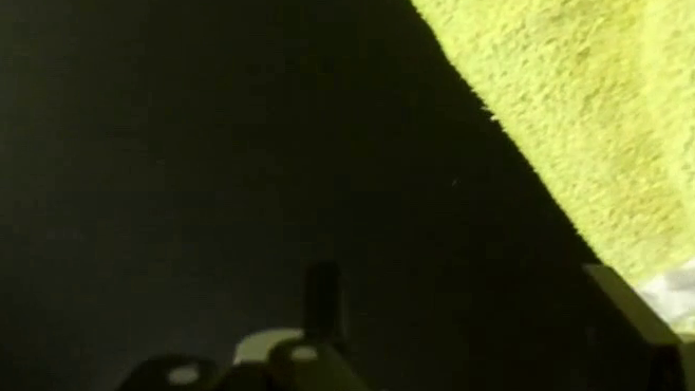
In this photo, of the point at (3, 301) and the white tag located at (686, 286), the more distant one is the point at (3, 301).
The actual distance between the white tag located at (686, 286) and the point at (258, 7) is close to 18.5 cm.
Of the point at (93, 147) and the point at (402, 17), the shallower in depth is the point at (402, 17).
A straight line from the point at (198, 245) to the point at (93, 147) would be 7.6 cm long.
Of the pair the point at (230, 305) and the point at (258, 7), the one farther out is the point at (230, 305).
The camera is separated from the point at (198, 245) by 41.6 cm.
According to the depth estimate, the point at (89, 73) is 36.9 cm from the camera.
